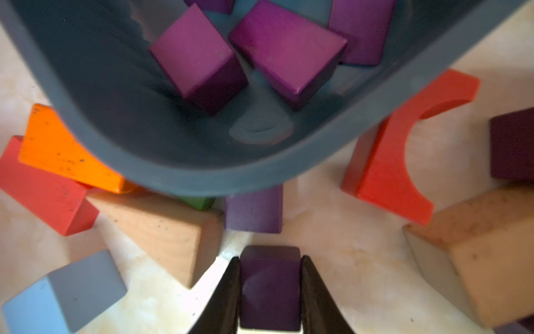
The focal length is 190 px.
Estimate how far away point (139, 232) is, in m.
0.082
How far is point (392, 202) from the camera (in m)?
0.072
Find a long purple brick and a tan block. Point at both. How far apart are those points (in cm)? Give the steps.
Long purple brick: at (195, 57), depth ~ 8.3 cm
Tan block: at (473, 247), depth ~ 6.8 cm
Offset in the image plane ~ 13.0 cm
Depth offset = 8.3 - 6.8 = 1.5 cm
Distance = sqrt(offset in the image plane**2 + depth offset**2) = sqrt(13.0**2 + 1.5**2) = 13.1 cm
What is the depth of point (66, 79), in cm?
4.8
